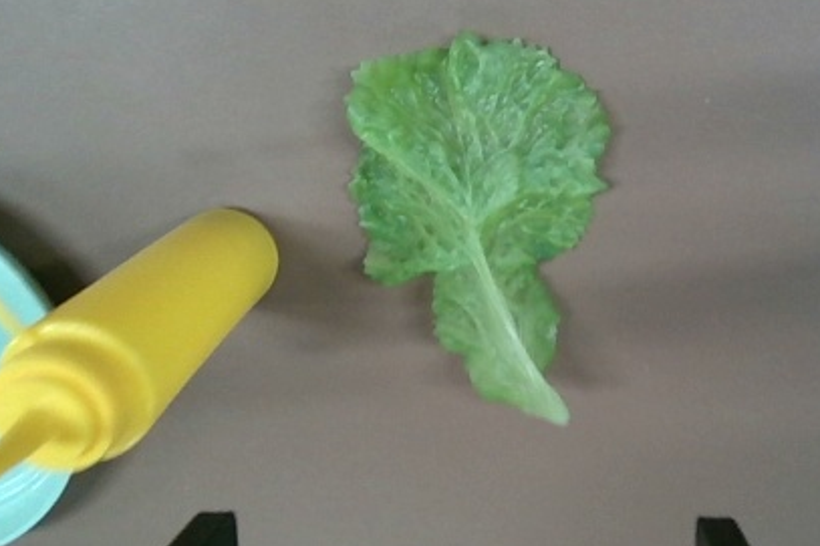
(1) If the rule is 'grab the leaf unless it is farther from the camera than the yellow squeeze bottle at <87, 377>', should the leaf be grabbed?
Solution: no
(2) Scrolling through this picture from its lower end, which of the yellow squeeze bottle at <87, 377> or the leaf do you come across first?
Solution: the yellow squeeze bottle
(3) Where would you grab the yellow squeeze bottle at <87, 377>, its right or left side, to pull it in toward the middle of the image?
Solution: right
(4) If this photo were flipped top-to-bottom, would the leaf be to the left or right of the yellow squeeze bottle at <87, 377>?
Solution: right
